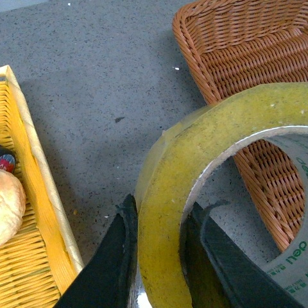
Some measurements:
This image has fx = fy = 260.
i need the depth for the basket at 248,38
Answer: ~34.8 cm
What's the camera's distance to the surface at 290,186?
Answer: ~27.7 cm
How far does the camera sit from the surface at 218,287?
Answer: ~6.4 cm
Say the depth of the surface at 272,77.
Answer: ~33.5 cm
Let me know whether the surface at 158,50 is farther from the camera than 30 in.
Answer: nope
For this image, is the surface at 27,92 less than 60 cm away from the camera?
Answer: yep
